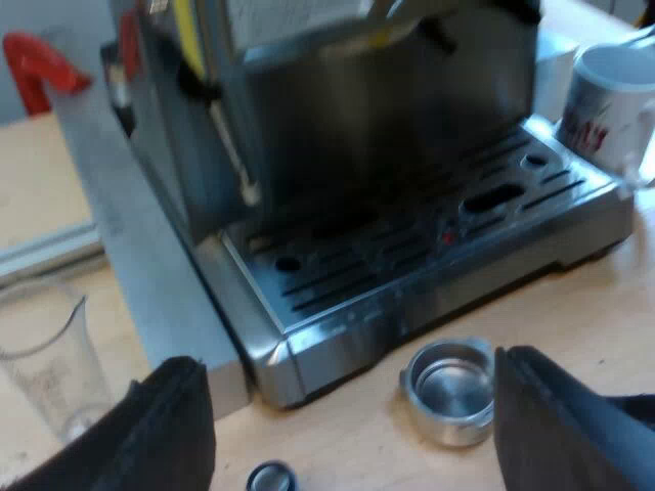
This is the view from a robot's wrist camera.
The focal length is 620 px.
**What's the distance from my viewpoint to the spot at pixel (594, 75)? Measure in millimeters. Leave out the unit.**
518

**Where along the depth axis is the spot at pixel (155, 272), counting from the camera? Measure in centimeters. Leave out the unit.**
43.4

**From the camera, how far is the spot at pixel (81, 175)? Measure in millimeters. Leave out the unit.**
523

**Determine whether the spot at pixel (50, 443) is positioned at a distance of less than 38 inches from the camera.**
yes

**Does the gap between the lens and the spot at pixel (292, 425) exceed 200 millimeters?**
yes

